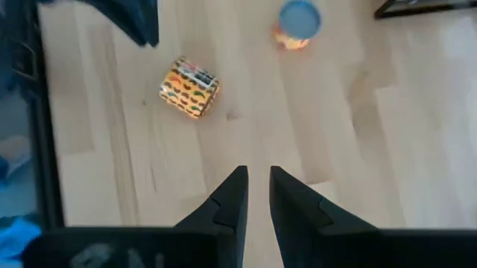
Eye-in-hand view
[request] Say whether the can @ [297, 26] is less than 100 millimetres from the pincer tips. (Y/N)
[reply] N
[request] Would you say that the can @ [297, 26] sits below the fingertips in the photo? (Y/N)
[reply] N
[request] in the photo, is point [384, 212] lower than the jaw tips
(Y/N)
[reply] Y
